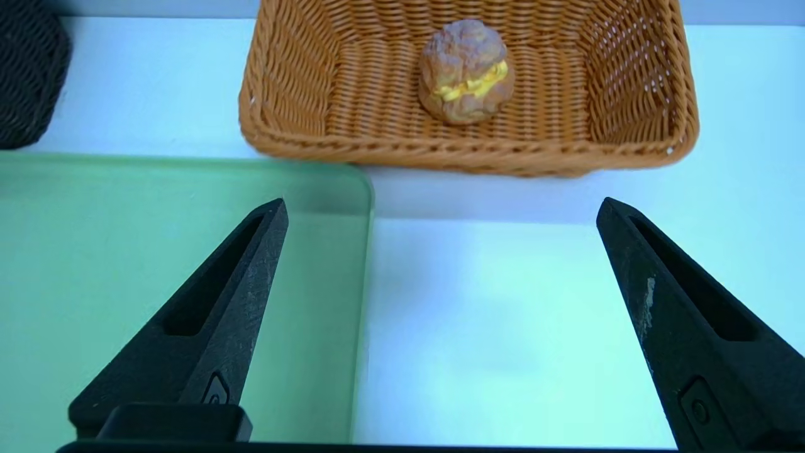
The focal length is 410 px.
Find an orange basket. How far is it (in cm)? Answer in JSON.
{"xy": [302, 82], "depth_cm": 32.9}
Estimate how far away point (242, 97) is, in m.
0.271
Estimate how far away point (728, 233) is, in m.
0.316
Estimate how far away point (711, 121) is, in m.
0.350
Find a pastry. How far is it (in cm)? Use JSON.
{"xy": [465, 71], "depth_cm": 29.8}
